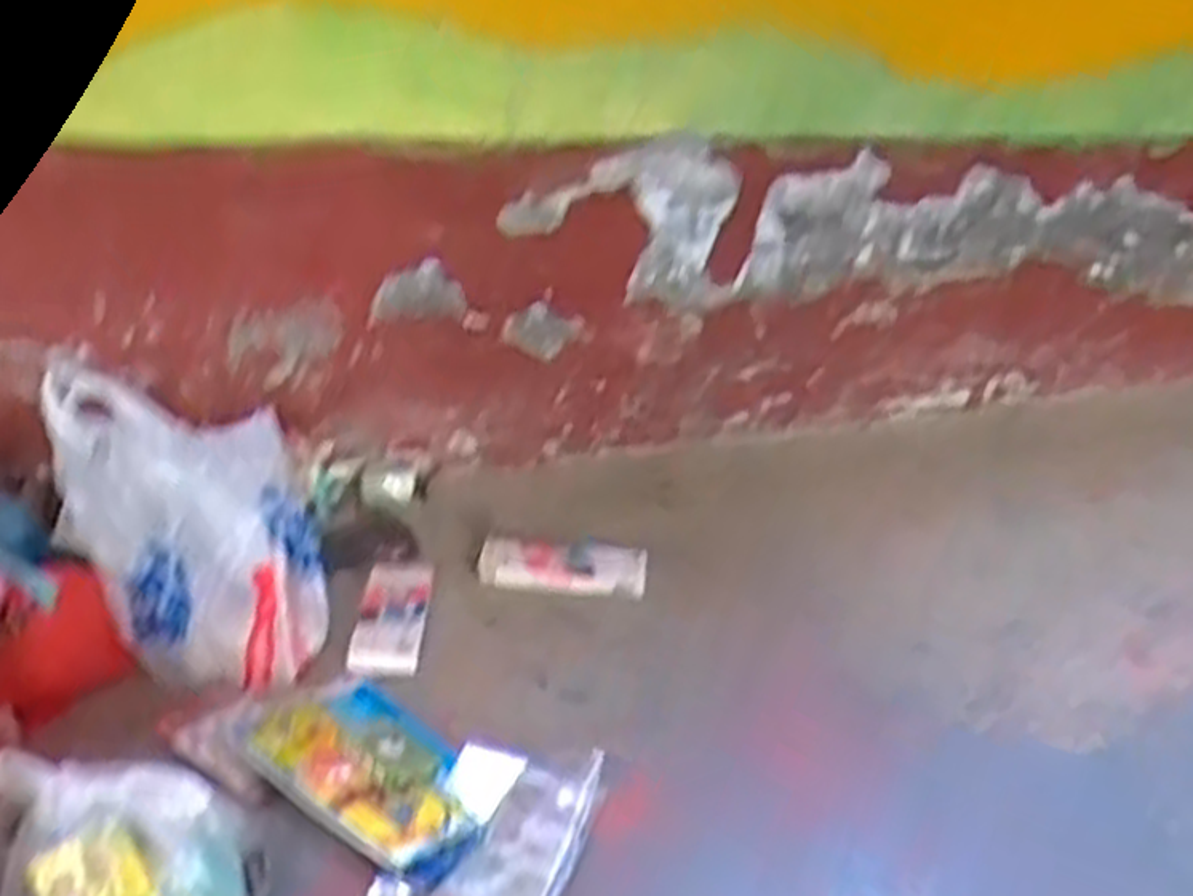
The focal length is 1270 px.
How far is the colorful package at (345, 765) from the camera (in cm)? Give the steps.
Opposite edges: (276, 702), (460, 849)
Real span: about 23.2 cm
Apparent span = sqrt((460 - 276)^2 + (849 - 702)^2) = 236 px
Distance = focal length * real span / apparent span = 1270 * 23.2 / 236 = 124.8 cm
